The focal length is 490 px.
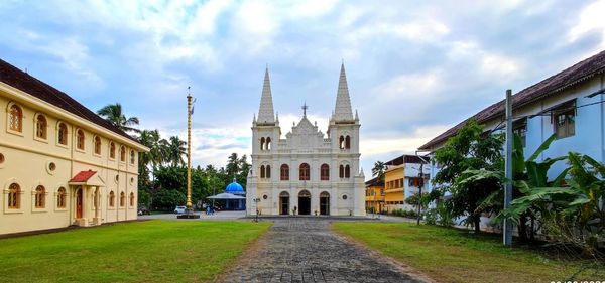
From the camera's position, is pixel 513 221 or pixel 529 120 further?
pixel 529 120

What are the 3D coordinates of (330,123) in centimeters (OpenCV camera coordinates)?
(307, -201, 5466)

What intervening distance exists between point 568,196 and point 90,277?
11735mm

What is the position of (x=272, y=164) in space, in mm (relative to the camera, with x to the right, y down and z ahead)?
(-3312, 2582, 55031)

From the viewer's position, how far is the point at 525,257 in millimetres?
12438

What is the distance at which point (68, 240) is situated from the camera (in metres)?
16.7

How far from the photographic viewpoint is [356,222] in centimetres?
3769

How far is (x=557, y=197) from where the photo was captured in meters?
13.4

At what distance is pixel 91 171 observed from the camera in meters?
25.5

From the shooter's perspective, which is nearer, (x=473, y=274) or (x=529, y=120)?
(x=473, y=274)

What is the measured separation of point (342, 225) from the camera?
31297 millimetres

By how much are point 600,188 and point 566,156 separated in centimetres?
281

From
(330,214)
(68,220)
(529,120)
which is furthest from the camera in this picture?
(330,214)

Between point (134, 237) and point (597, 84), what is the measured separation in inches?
638

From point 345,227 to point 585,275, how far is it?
19.5 metres

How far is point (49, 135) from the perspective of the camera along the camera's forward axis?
21.9 metres

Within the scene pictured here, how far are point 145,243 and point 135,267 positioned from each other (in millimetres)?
5695

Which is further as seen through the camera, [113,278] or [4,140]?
[4,140]

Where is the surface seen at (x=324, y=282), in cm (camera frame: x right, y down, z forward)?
(39, 253, 886)

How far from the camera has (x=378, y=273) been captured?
32.8 feet

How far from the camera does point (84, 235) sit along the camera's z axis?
1919 cm

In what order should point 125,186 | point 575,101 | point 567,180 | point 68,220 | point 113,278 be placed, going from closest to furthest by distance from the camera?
point 113,278, point 567,180, point 575,101, point 68,220, point 125,186

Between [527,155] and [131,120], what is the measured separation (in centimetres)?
3750
